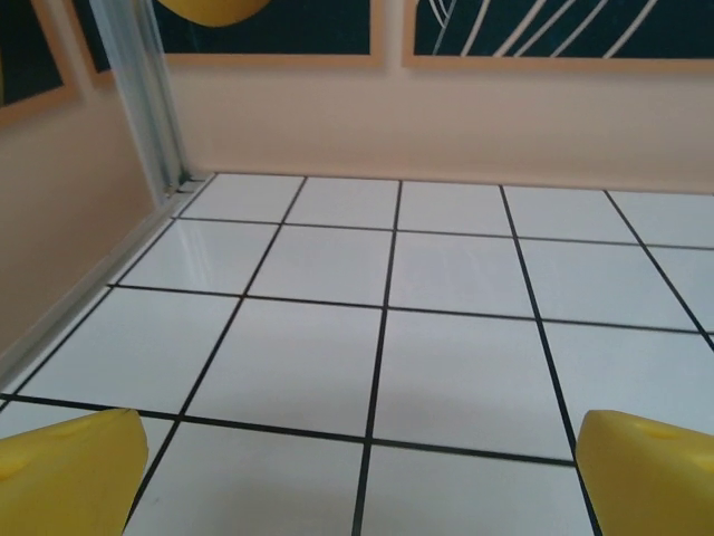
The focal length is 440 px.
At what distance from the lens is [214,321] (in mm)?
290

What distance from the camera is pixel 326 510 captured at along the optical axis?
0.191 metres

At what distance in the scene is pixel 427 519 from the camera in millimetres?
187

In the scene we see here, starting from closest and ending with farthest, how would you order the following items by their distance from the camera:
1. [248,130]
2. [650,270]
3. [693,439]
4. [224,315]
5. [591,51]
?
[693,439] < [224,315] < [650,270] < [591,51] < [248,130]

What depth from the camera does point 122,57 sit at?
0.423 m

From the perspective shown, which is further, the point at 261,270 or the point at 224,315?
the point at 261,270

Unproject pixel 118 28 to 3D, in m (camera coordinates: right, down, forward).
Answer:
(-0.222, -0.228, 0.411)

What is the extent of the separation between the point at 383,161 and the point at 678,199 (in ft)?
0.948

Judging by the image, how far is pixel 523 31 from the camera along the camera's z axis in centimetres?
39.7

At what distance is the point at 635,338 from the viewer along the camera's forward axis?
26.9 centimetres

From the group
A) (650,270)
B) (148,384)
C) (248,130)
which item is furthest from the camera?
(248,130)

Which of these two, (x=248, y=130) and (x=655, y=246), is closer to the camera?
(x=655, y=246)

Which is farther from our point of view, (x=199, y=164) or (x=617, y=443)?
(x=199, y=164)

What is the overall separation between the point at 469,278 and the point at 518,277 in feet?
0.118

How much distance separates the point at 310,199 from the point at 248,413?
9.52 inches

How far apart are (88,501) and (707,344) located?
32.2 cm

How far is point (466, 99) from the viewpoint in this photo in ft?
1.433

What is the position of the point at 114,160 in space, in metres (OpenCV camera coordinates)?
(-0.237, -0.109, 0.431)

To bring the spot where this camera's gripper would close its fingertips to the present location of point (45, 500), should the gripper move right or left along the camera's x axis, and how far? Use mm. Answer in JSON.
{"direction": "left", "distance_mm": 48}

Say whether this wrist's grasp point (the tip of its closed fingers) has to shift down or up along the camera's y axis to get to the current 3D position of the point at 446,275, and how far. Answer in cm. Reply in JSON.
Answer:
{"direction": "up", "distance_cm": 3.1}

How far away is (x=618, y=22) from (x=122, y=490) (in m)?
0.483

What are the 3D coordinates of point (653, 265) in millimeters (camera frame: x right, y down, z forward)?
(226, -4, 331)

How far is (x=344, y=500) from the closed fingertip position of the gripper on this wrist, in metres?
0.121

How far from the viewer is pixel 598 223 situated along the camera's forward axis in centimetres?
38.0

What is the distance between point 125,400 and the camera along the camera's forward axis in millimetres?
240

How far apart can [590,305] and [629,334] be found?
0.099ft

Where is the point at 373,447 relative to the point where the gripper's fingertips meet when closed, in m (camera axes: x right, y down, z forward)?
(0.008, 0.052, 0.121)
